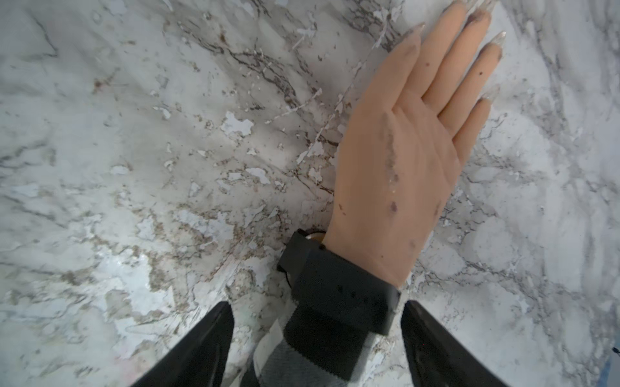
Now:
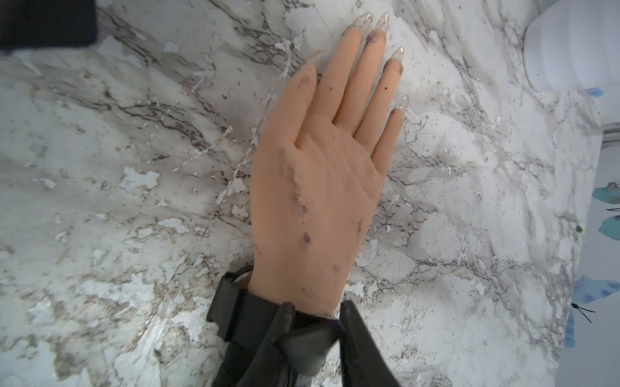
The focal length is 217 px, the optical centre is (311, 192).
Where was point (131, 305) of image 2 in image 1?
[213, 240]
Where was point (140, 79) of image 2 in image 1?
[251, 28]
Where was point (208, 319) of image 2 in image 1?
[279, 269]
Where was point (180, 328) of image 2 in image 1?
[249, 271]
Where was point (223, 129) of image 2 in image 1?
[313, 90]
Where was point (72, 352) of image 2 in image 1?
[163, 269]
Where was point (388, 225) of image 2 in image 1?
[447, 220]
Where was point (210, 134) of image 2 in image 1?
[301, 93]
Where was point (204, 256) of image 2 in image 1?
[279, 210]
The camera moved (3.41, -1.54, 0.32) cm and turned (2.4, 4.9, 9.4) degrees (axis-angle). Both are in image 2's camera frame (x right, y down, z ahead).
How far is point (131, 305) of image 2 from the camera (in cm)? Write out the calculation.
In image 1: (213, 240)
Lens distortion: small, but non-square pixels can throw off triangulation
Depth ≈ 11.3 cm
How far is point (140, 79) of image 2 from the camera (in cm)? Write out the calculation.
In image 1: (251, 28)
Lens distortion: small, but non-square pixels can throw off triangulation
Depth ≈ 11.3 cm
